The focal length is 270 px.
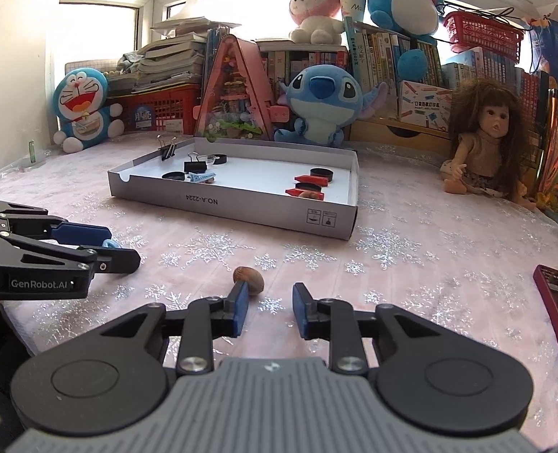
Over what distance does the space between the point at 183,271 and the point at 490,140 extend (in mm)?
540

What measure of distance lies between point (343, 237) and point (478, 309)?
14.1 centimetres

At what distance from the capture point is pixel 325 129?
47.5 cm

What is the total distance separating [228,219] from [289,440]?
0.803 ft

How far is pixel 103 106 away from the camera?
0.62 meters

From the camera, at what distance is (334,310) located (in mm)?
88

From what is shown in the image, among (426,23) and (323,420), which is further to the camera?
(426,23)

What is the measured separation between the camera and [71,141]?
0.55 m

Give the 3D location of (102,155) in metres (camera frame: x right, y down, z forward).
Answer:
(-0.405, -0.162, 0.505)

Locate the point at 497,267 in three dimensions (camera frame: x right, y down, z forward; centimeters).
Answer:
(22.7, 4.4, 20.9)

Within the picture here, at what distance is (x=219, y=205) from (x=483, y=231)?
32.5 cm

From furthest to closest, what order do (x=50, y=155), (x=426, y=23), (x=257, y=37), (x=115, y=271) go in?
(x=257, y=37) > (x=50, y=155) > (x=426, y=23) > (x=115, y=271)

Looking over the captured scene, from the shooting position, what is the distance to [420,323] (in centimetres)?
7.3

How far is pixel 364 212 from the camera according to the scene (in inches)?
11.93

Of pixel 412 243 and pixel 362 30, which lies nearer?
pixel 412 243

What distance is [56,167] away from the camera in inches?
17.44

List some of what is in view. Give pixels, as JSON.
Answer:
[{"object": "brown nut", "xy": [249, 279]}]

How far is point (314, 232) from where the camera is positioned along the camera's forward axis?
0.25 metres
